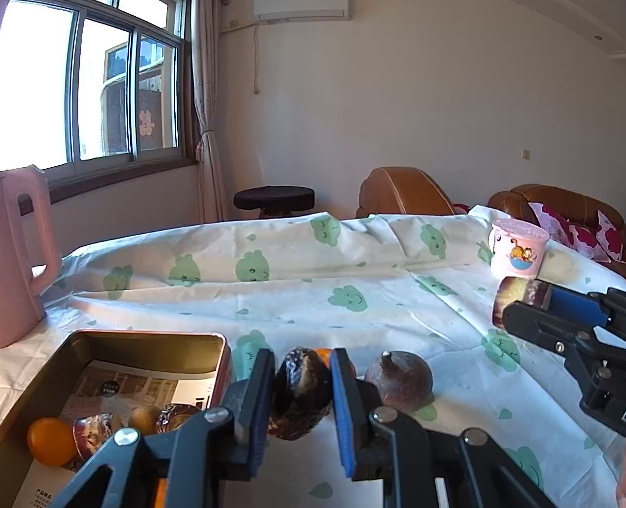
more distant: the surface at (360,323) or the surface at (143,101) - The surface at (143,101).
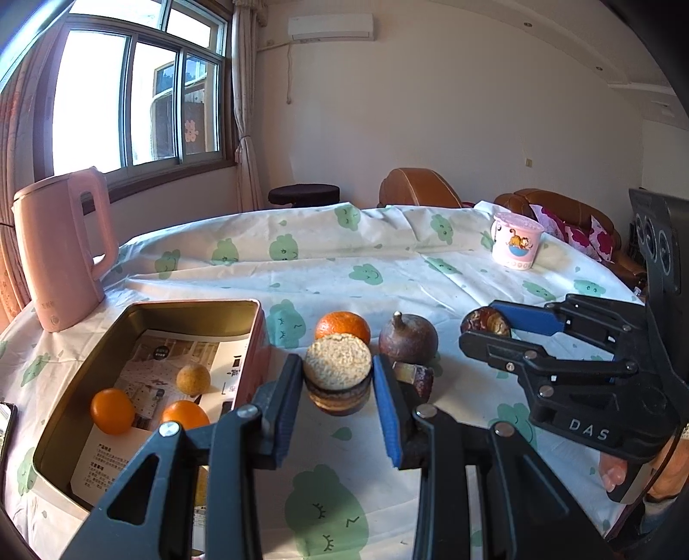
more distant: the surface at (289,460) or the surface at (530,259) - The surface at (530,259).
